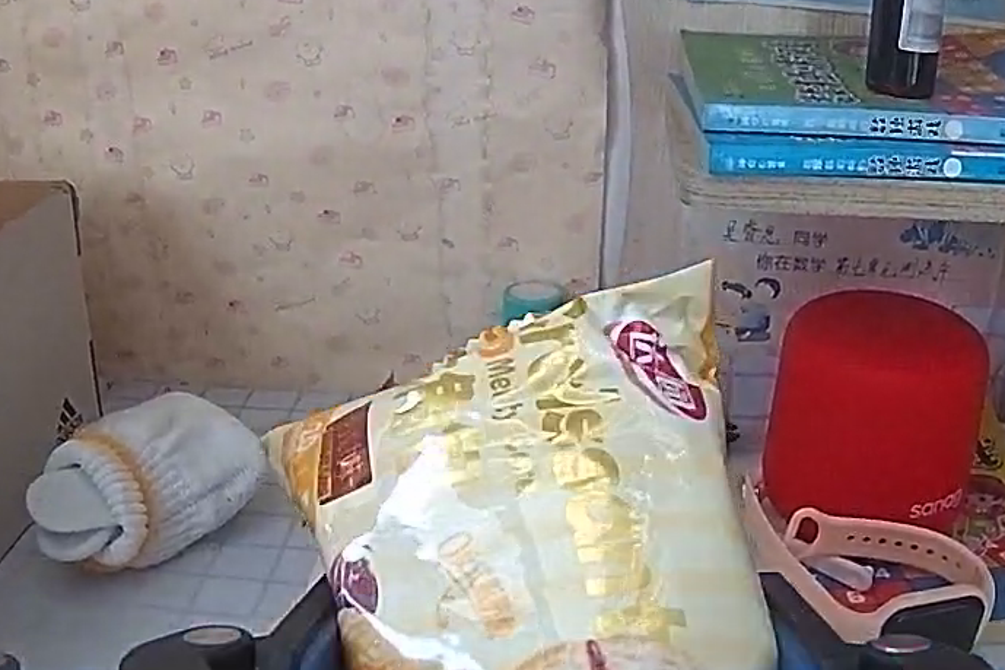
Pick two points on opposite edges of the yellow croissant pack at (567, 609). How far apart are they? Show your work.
True span ≈ 4.6 cm
Edges: (345, 668), (747, 562)
Span in pixels = sqrt((747 - 345)^2 + (668 - 562)^2) = 416 px
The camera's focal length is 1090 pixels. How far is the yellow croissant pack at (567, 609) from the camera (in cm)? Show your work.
Depth = focal length * true span / span in pixels = 1090 * 4.6 / 416 = 12.1 cm
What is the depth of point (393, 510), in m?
0.125
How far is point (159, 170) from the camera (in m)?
0.471
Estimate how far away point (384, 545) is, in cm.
12.1
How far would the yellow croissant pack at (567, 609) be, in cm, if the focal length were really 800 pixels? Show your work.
Depth = focal length * true span / span in pixels = 800 * 4.6 / 416 = 8.8 cm
